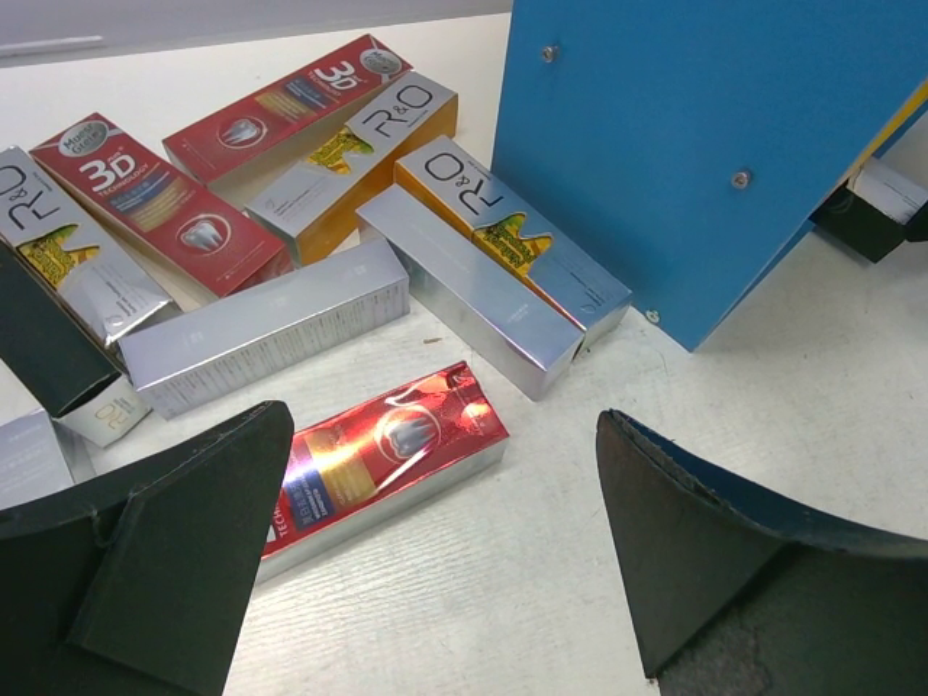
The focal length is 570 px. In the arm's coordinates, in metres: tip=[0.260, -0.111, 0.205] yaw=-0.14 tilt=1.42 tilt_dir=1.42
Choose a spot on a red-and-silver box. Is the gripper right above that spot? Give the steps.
Red-and-silver box: at (247, 144)
Going straight down, the gripper lands at: (431, 561)
Gap right in the image ≈ -0.144 m
Gap up in the image ≈ 0.274 m
Image right, in the arm's axes = (cos(yaw), sin(yaw)) = (cos(-0.14), sin(-0.14)) = (0.990, -0.140)
Image up, in the arm's axes = (-sin(yaw), cos(yaw)) = (0.140, 0.990)
Move = gap right · image right + gap up · image up = -0.144 · (0.990, -0.140) + 0.274 · (0.140, 0.990) = (-0.104, 0.291) m
New position = tip + move = (0.260, -0.111) + (-0.104, 0.291) = (0.156, 0.180) m
Distance to move = √((-0.104)² + 0.291²) = 0.309 m
Lined up (within 0.02 m)? 0.309 ≥ 0.02, so no
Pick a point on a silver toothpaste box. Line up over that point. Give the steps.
Silver toothpaste box: at (189, 361)
Going straight down, the gripper lands at: (431, 561)
Gap right in the image ≈ -0.140 m
Gap up in the image ≈ 0.095 m
Image right, in the arm's axes = (cos(yaw), sin(yaw)) = (cos(-0.14), sin(-0.14)) = (0.990, -0.140)
Image up, in the arm's axes = (-sin(yaw), cos(yaw)) = (0.140, 0.990)
Move = gap right · image right + gap up · image up = -0.140 · (0.990, -0.140) + 0.095 · (0.140, 0.990) = (-0.125, 0.114) m
New position = tip + move = (0.260, -0.111) + (-0.125, 0.114) = (0.135, 0.003) m
Distance to move = √((-0.125)² + 0.114²) = 0.169 m
Lined up before the move (within 0.02 m)? 0.169 ≥ 0.02, so no
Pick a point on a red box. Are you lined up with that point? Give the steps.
Red box: at (150, 202)
Going straight down, the gripper lands at: (431, 561)
Gap right in the image ≈ -0.197 m
Gap up in the image ≈ 0.216 m
Image right, in the arm's axes = (cos(yaw), sin(yaw)) = (cos(-0.14), sin(-0.14)) = (0.990, -0.140)
Image up, in the arm's axes = (-sin(yaw), cos(yaw)) = (0.140, 0.990)
Move = gap right · image right + gap up · image up = -0.197 · (0.990, -0.140) + 0.216 · (0.140, 0.990) = (-0.165, 0.241) m
New position = tip + move = (0.260, -0.111) + (-0.165, 0.241) = (0.095, 0.130) m
Distance to move = √((-0.165)² + 0.241²) = 0.292 m
Lined up (within 0.02 m)? 0.292 ≥ 0.02, so no
